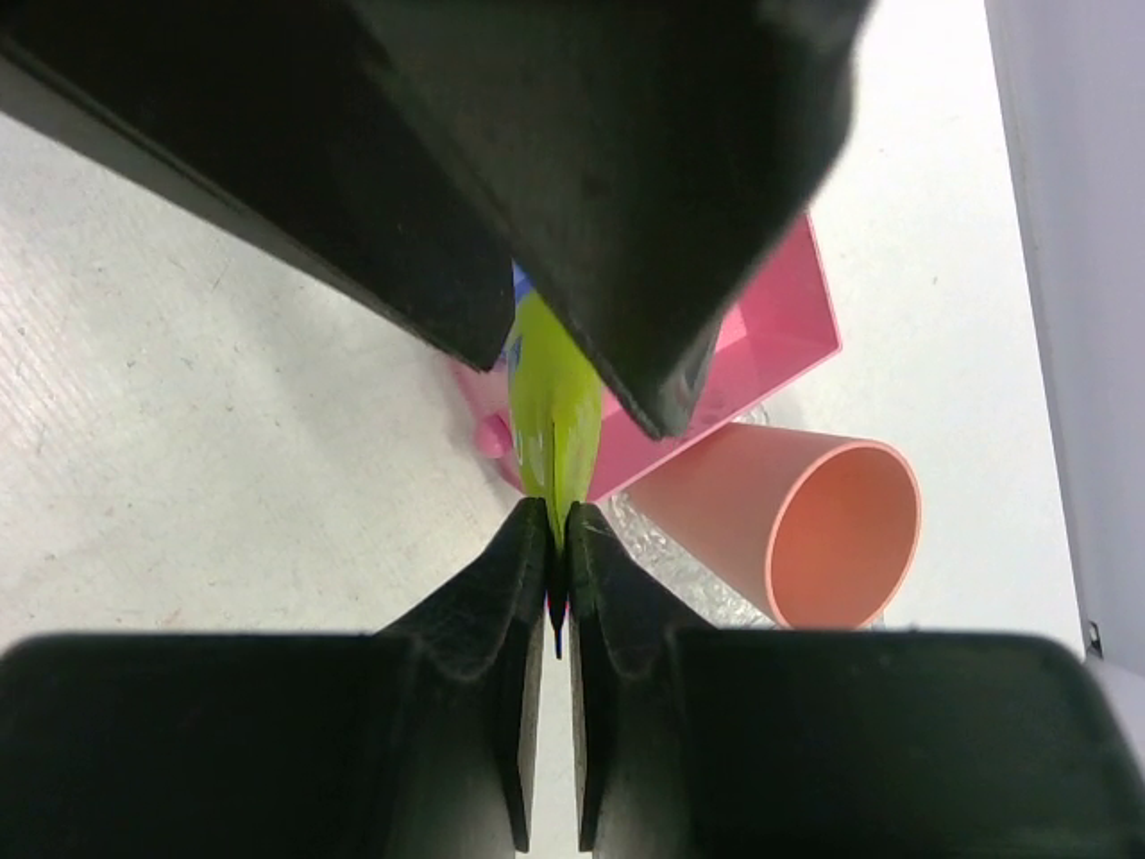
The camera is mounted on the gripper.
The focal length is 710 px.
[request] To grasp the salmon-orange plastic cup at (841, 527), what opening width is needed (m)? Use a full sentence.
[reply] The real width of the salmon-orange plastic cup at (841, 527) is roughly 0.106 metres.
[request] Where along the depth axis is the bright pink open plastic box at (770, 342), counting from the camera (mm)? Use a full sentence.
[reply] Seen from the camera, the bright pink open plastic box at (770, 342) lies at a depth of 377 millimetres.
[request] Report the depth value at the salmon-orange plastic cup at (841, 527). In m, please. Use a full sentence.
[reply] The salmon-orange plastic cup at (841, 527) lies at roughly 0.332 metres from the camera.
